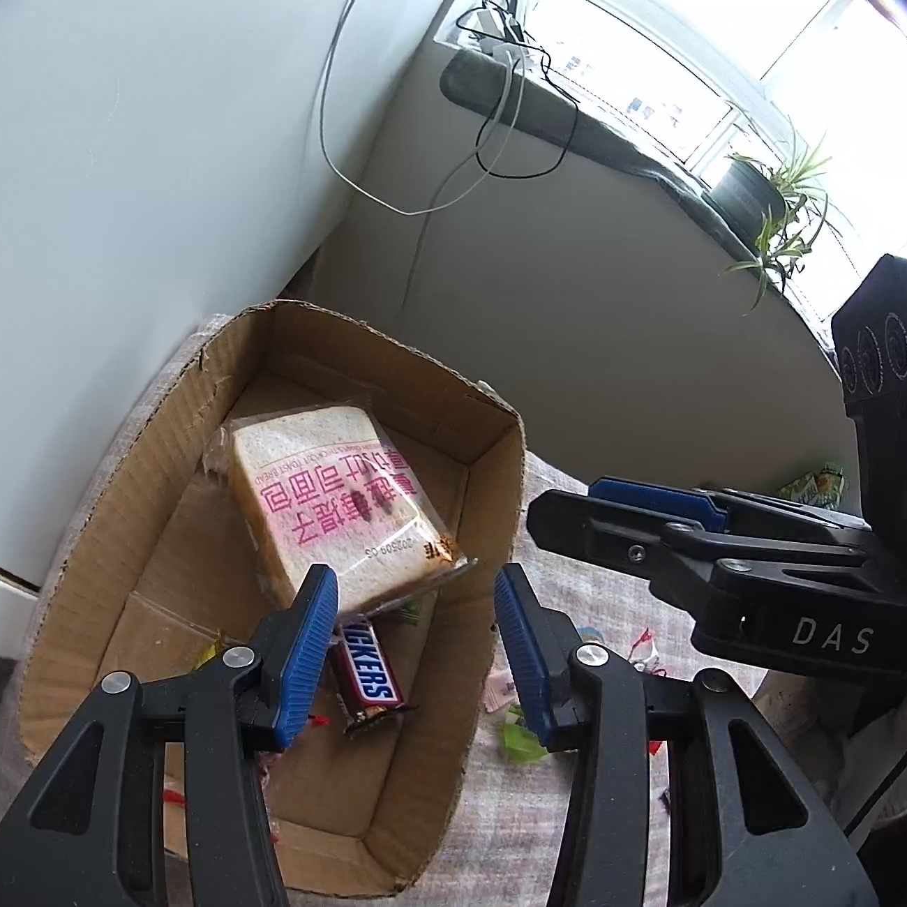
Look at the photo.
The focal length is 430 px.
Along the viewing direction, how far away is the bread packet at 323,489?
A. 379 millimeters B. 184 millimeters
B
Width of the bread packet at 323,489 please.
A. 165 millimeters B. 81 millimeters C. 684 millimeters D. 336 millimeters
B
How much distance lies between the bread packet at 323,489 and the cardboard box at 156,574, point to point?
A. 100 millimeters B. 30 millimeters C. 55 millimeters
A
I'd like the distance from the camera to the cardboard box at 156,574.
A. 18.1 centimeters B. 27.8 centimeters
A
